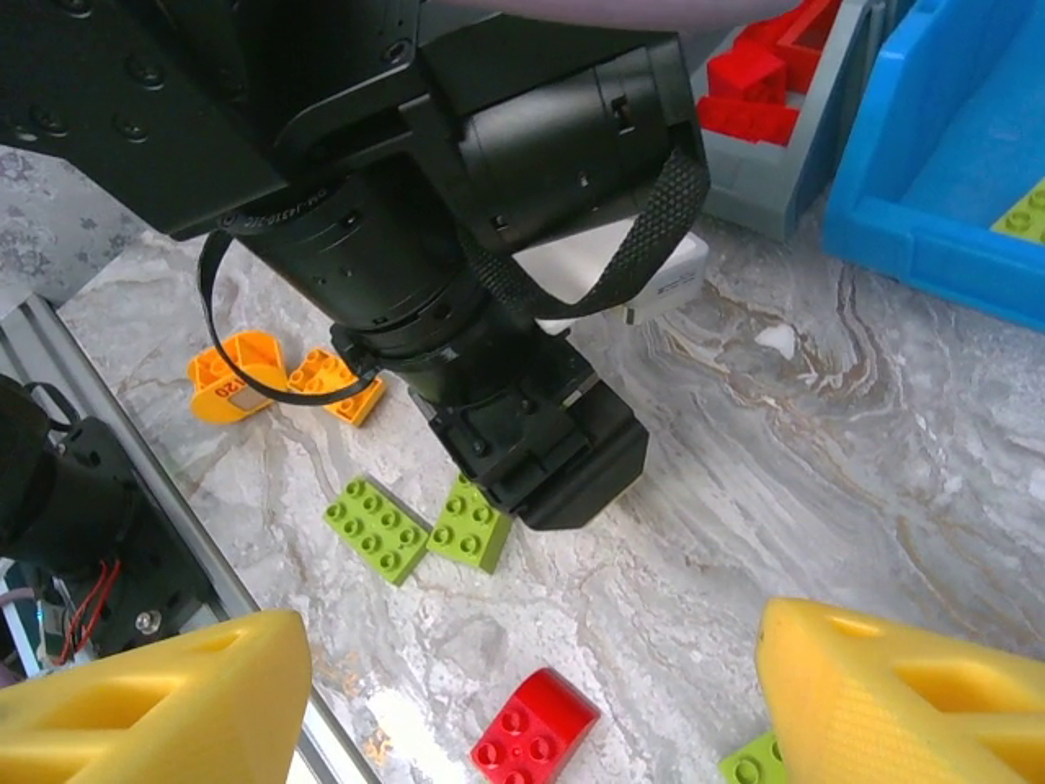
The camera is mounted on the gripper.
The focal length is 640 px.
> Estimate the small green brick seen at <364, 515>'s real width, not how big it looks in the image.
about 3.1 cm
> Work out how far the red lego seen at <546, 719> is from the camera's viewpoint.
about 26.5 cm
> Estimate the true distance between the small green brick seen at <364, 515> and the red lego seen at <546, 719>.
about 14.7 cm
